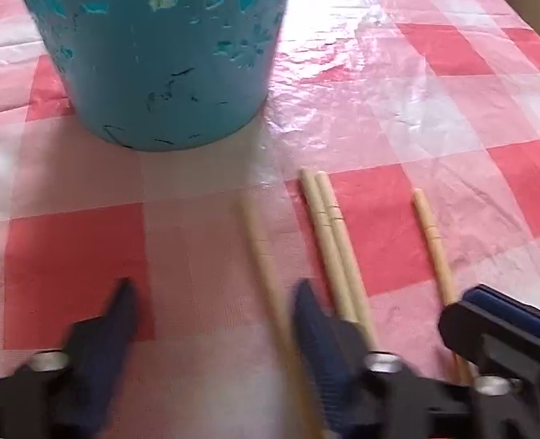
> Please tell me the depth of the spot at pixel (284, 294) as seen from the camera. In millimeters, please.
Roughly 134 millimeters.
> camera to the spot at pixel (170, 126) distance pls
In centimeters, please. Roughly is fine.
Roughly 15 centimeters.
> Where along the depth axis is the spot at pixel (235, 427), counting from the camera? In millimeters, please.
Roughly 109 millimeters.
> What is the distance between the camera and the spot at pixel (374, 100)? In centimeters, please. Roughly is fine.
Roughly 19 centimeters.
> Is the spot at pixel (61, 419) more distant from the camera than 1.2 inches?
Yes.
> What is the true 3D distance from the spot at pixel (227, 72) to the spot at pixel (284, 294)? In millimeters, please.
Roughly 82 millimeters.
